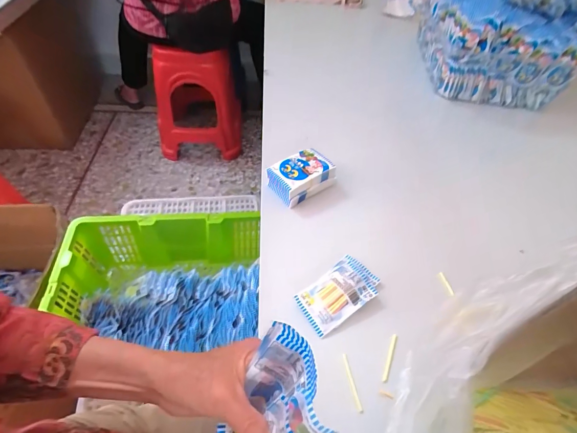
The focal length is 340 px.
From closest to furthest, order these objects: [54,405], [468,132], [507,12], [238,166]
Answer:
1. [54,405]
2. [507,12]
3. [468,132]
4. [238,166]

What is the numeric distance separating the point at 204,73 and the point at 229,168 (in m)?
0.434

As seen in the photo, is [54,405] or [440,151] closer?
[54,405]

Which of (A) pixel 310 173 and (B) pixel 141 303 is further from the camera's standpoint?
(B) pixel 141 303

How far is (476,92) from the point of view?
0.831 meters

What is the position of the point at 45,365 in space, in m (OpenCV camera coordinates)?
(-0.214, 0.131, 0.296)

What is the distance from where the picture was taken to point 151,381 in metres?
0.285

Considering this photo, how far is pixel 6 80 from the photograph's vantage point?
3.954 feet

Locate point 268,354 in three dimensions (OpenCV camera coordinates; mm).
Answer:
(-16, 113, 275)

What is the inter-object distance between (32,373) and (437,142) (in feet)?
3.426

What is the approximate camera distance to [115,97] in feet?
5.554

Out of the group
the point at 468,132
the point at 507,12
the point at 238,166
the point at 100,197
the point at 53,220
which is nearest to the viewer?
the point at 507,12

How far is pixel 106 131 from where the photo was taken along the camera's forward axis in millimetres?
1657

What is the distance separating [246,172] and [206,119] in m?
0.424

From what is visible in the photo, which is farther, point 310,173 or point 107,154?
point 107,154

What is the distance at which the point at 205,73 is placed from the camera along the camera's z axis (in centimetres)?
120.0

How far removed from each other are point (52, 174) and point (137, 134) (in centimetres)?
39.7

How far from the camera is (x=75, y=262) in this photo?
71.9 cm

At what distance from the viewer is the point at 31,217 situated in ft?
2.665

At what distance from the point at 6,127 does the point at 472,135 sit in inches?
67.49

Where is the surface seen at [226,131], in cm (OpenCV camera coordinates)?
(-26.5, -36.6, 144.2)

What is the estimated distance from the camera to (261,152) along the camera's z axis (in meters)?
1.635

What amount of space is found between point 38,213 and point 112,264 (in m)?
0.207
